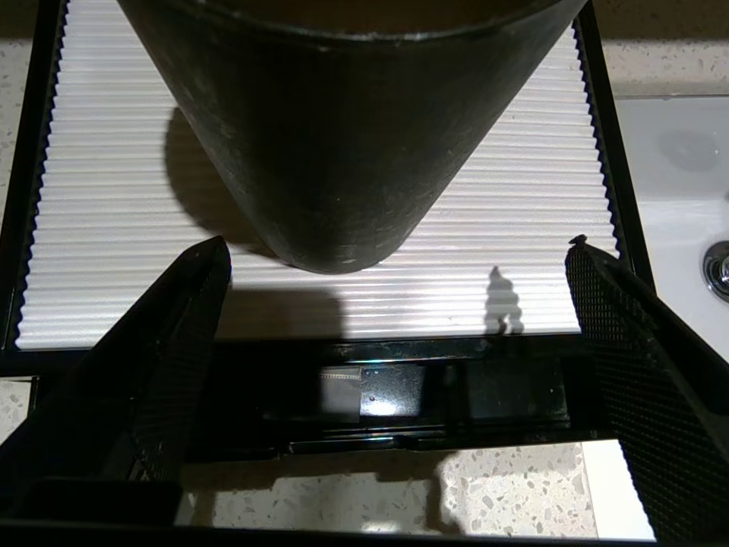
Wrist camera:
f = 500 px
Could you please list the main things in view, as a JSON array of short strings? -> ["dark tapered container", "white ridged panel with a black frame", "speckled surface", "white basin with a round metal fitting", "two black gripper fingers"]
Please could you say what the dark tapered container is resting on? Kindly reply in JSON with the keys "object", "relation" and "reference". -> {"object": "dark tapered container", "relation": "on", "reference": "white ridged panel"}
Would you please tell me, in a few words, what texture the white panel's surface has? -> Parallel horizontal ridges
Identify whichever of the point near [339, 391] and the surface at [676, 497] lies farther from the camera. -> point near [339, 391]
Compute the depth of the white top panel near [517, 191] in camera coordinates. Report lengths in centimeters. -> 17.6
